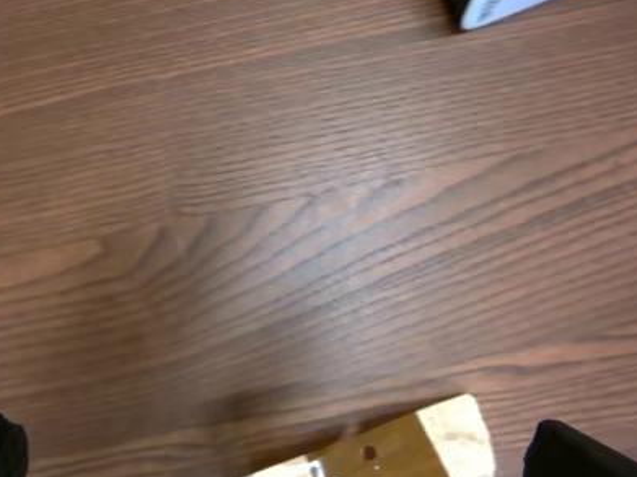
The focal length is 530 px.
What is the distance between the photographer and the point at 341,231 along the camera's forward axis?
0.327 m

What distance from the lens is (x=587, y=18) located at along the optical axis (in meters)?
0.356

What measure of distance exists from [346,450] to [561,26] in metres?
0.292

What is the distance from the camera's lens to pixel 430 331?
12.94 inches

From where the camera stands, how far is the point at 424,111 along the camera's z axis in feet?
1.111

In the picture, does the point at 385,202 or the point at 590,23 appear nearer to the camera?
the point at 385,202

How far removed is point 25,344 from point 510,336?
11.60 inches

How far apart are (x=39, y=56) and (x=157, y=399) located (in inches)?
8.75

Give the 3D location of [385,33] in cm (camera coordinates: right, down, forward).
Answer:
(4.1, -12.8, 34.0)

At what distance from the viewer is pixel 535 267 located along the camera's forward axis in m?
0.340

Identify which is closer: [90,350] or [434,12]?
[90,350]

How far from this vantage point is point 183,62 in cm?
32.3

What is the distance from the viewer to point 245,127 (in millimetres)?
325

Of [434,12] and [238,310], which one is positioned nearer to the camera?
[238,310]

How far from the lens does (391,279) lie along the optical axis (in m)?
0.328

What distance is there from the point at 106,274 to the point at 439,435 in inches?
8.38

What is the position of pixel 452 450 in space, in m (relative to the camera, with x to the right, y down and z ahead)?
(0.073, 0.117, 0.294)

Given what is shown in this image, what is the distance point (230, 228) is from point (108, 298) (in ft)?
0.278

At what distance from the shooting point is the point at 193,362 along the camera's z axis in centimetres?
31.0

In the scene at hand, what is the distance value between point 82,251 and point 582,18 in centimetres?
34.6

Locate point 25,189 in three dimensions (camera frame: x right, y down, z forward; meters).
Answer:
(-0.178, -0.030, 0.306)
